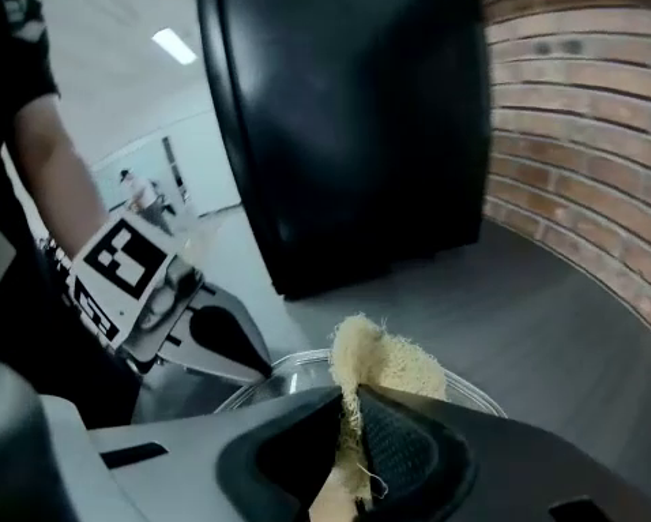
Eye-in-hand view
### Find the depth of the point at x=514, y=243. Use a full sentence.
The estimated depth of the point at x=514, y=243 from the camera is 35.2 centimetres.

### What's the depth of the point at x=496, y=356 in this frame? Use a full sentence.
The point at x=496, y=356 is at a depth of 16.8 centimetres.

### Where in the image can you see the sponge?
x=377, y=361

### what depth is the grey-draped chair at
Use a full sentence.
I can't spot any grey-draped chair.

